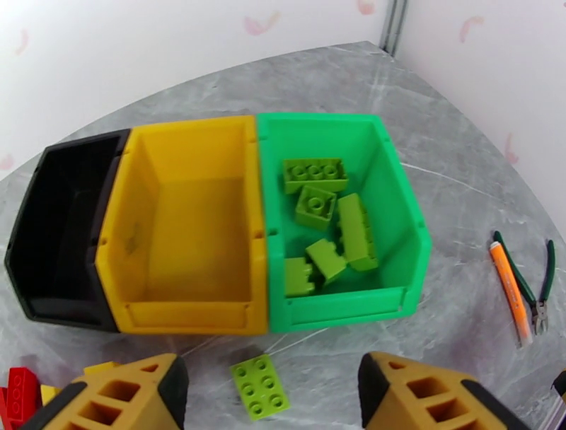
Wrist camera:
Q: Is the yellow bin at (x=183, y=233) farther from the camera than the counter at (x=452, y=176), or is it the other way around?
A: the counter
Q: depth of point (x=298, y=263)
I need it in centimetres.
A: 23.2cm
Q: Find the difference in distance from the camera, point (x=212, y=160) versus the green bin at (x=396, y=212). I need it in centimetres.
A: 5.9cm
Q: The black bin at (x=56, y=233) is how far from the camera in centimetres?
A: 26.2cm
Q: Tell me how far into the scene point (x=245, y=336) sits, measured from the camera. I need it in centimetres.
A: 23.6cm
Q: What is the depth value of point (x=330, y=79) in centimetres?
A: 42.6cm
